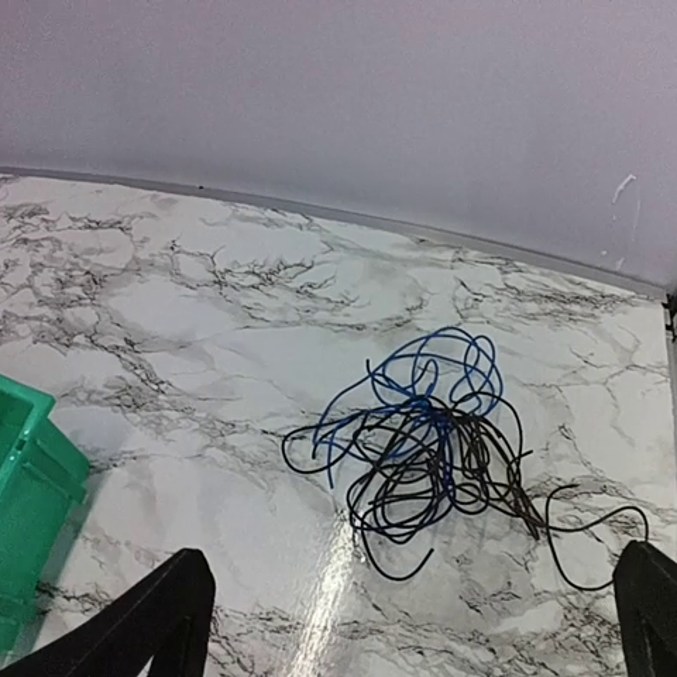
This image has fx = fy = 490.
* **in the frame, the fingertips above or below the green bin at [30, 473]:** below
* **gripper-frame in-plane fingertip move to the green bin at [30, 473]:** left by 8.5 inches; down by 2.9 inches
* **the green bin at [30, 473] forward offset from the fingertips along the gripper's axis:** 3.7 inches
